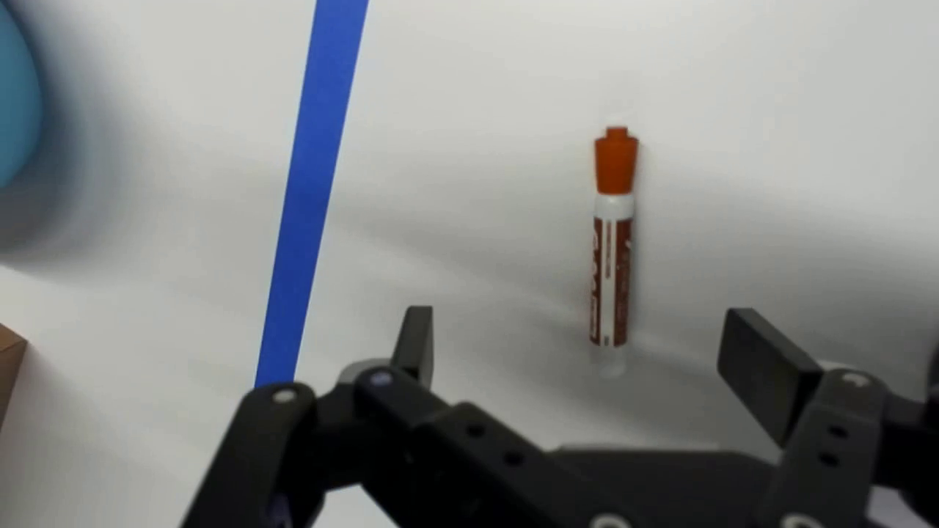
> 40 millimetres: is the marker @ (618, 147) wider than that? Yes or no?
no
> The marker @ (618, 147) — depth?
approx. 226 millimetres
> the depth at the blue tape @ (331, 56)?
approx. 245 millimetres
